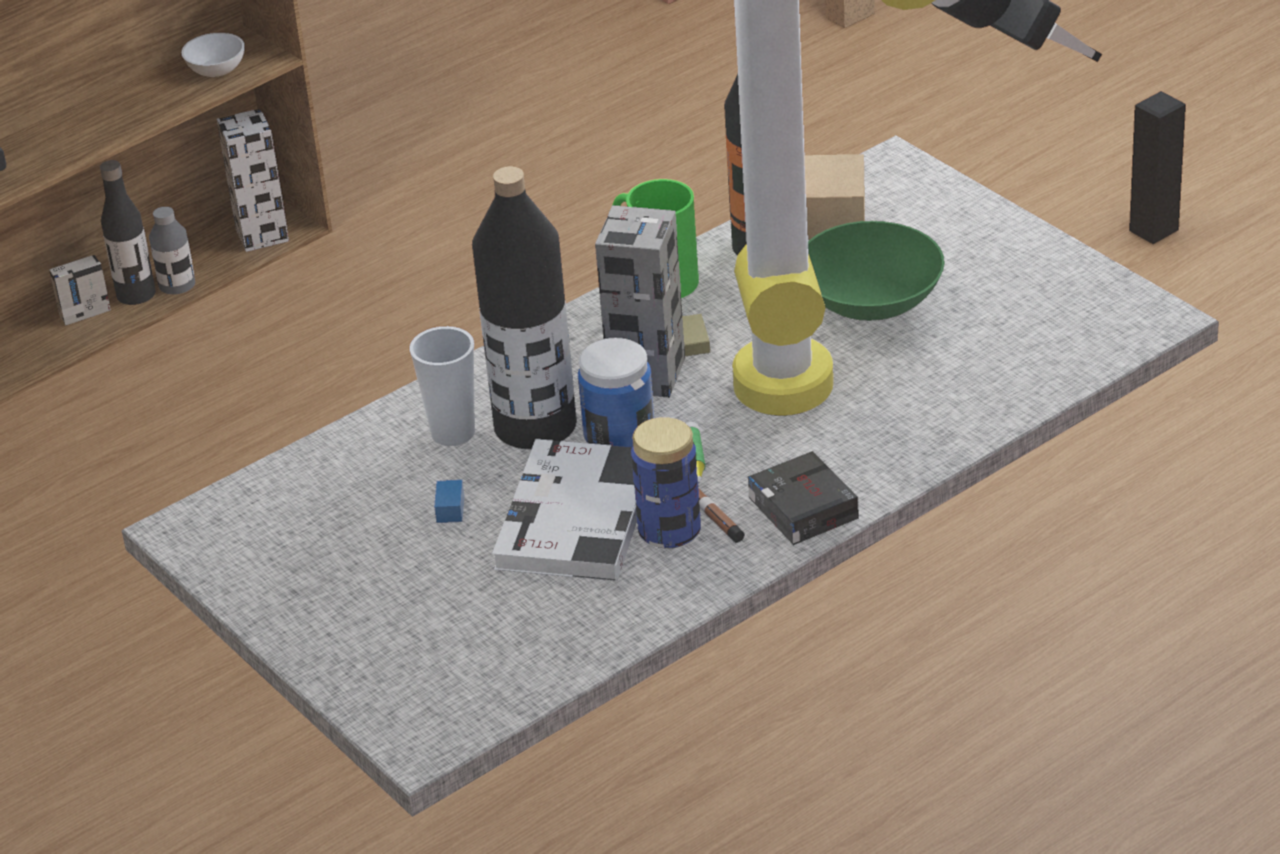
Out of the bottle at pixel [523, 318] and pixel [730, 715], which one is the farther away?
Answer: pixel [730, 715]
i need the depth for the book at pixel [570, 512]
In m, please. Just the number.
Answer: 3.00
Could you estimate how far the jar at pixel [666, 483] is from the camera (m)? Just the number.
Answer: 2.92
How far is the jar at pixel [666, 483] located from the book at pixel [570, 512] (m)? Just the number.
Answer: 0.13
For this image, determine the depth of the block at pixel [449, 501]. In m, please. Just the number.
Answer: 3.02
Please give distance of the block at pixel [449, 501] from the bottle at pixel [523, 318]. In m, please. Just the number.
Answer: 0.20
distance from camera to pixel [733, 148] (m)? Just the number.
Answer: 3.28
